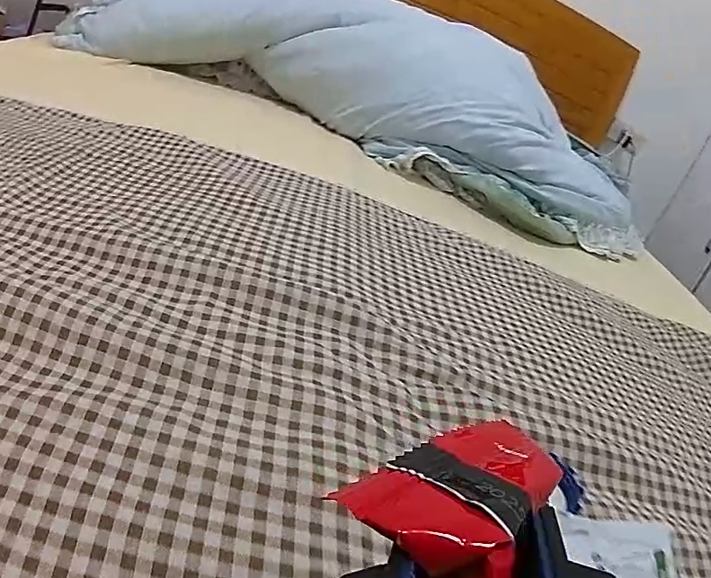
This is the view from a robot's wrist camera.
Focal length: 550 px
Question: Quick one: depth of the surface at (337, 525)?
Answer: That's 9.2 in.

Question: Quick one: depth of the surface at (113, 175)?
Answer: That's 20.1 in.

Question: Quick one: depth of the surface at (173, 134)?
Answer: That's 26.8 in.

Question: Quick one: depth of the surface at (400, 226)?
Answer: That's 26.4 in.

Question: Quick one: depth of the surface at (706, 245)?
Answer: That's 64.6 in.

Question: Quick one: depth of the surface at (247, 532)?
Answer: That's 8.4 in.

